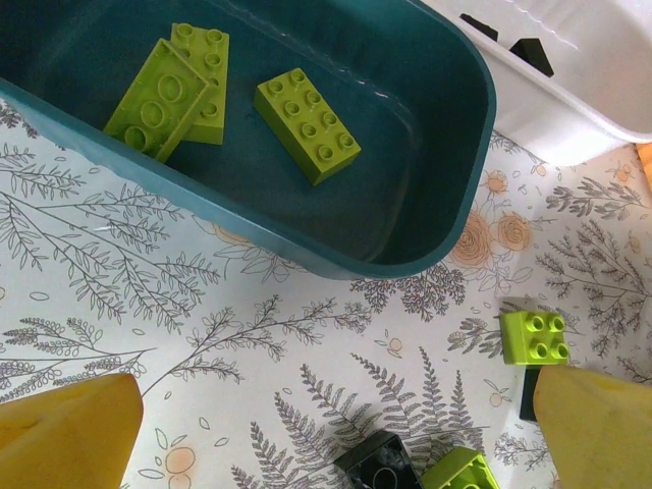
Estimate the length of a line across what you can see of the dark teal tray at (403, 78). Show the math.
Real span ~ 22.0 cm
Edge pixels: (51, 139), (488, 139)
Apparent span = 488 - 51 = 437 px
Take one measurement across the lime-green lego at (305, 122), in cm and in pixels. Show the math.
Real span ~ 3.5 cm
Edge pixels: (281, 141), (328, 106)
Apparent span = sqrt((328 - 281)**2 + (141 - 106)**2) = 59 px
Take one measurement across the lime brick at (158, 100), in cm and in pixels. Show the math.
Real span ~ 3.3 cm
Edge pixels: (131, 83), (192, 121)
Apparent span = sqrt((192 - 131)**2 + (121 - 83)**2) = 72 px
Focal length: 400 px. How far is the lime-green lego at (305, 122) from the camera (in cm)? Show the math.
Depth = focal length * real span / apparent span = 400 * 3.5 / 59 = 23.7 cm
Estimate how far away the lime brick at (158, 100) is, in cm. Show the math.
Depth = focal length * real span / apparent span = 400 * 3.3 / 72 = 18.3 cm
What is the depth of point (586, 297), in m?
0.286
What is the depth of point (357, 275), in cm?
17.3
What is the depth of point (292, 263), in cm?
22.6
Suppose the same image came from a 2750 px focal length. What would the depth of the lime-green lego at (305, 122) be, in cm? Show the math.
Depth = focal length * real span / apparent span = 2750 * 3.5 / 59 = 163.1 cm
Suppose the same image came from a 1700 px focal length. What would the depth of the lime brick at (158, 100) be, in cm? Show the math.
Depth = focal length * real span / apparent span = 1700 * 3.3 / 72 = 77.9 cm
